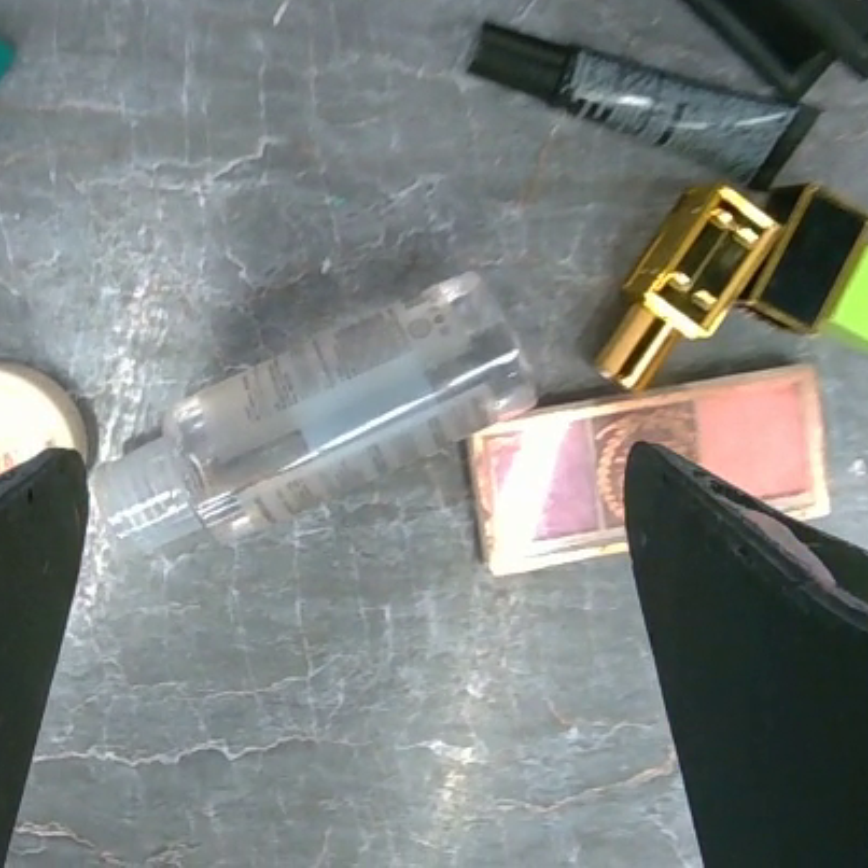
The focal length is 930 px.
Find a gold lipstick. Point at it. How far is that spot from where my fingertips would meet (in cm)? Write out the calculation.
Where the fingertips would meet: at (351, 470), depth ≈ 14.9 cm
Gold lipstick: at (714, 242), depth ≈ 25.5 cm
Ahead = object depth - fingertip depth = 25.5 - 14.9 = 10.6 cm
Right of the fingertips ≈ 9.8 cm
Down from the fingertips ≈ -4.9 cm
Straight-line distance = sqrt(ahead^2 + right^2 + down^2) = sqrt(10.6^2 + 9.8^2 + (-4.9)^2) = 15.2 cm
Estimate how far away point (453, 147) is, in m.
0.269
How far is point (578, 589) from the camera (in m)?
0.284
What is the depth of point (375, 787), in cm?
28.6
